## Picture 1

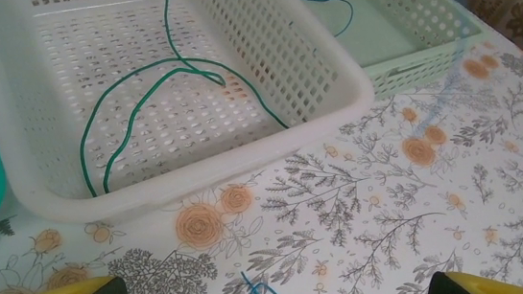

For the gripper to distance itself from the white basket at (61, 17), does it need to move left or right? Right
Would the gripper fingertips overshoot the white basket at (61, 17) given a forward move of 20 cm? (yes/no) No
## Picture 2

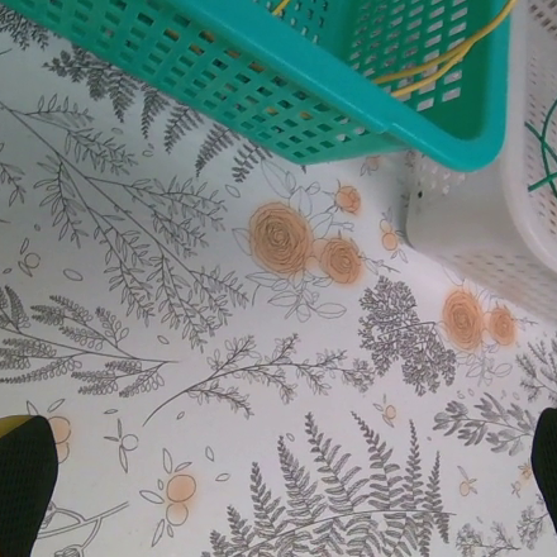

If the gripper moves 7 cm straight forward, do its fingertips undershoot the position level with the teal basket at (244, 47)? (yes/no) Yes
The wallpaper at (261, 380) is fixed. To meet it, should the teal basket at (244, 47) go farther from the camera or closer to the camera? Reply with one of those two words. Farther
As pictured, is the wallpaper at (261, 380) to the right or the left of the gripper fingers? Left
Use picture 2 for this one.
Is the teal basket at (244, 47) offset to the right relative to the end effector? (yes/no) No
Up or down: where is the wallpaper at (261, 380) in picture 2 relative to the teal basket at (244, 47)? Down
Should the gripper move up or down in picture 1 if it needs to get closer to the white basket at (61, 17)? Up
